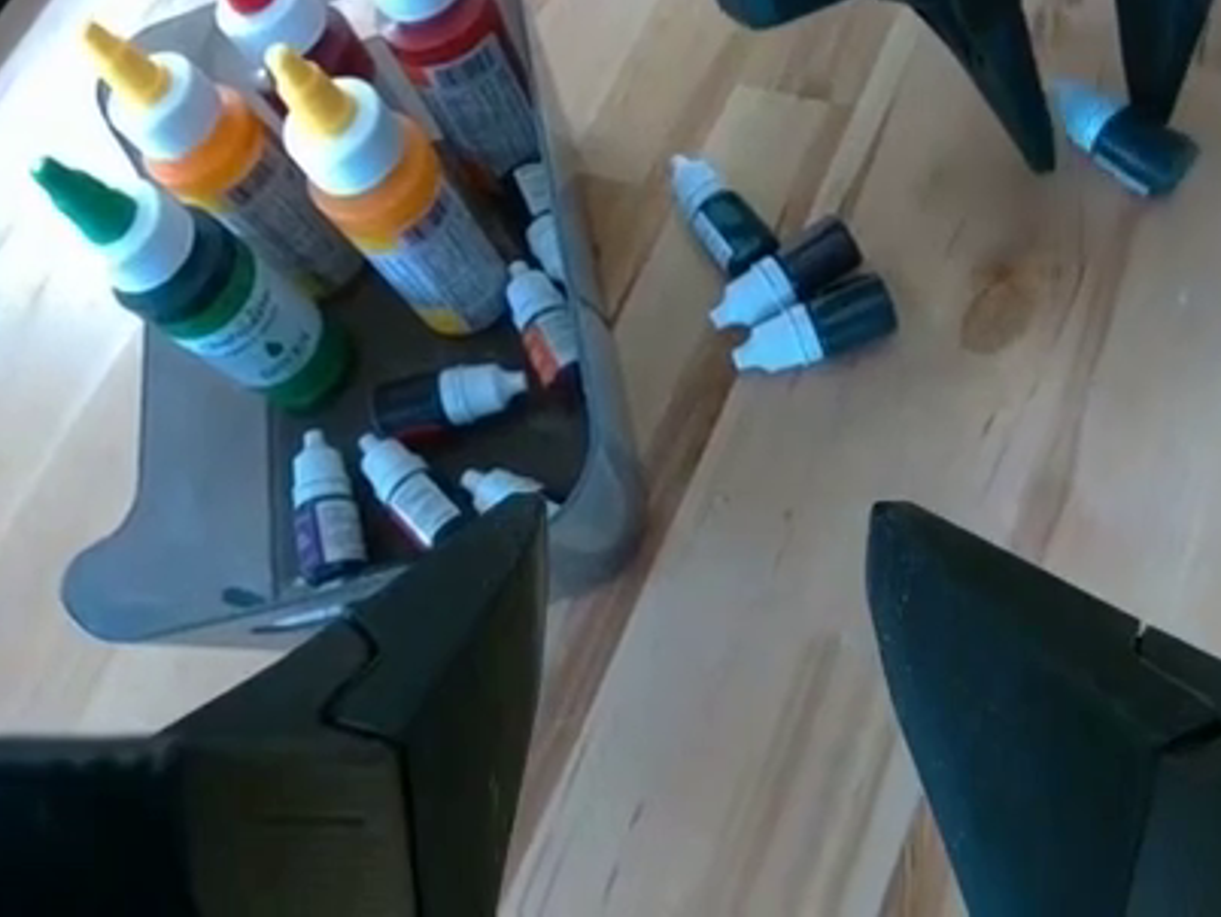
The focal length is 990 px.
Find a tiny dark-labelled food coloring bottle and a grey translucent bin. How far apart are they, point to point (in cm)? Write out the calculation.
Tiny dark-labelled food coloring bottle: at (821, 259), depth: about 29.5 cm
Grey translucent bin: at (214, 493), depth: about 32.2 cm
Gap across the image: about 20.7 cm
Depth gap = 32.2 - 29.5 = 2.7 cm
Total distance = sqrt(gap across the image^2 + depth gap^2) = sqrt(20.7^2 + 2.7^2) = 20.9 cm
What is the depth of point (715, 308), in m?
0.304
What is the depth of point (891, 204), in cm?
31.3
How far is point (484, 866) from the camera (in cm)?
8.3
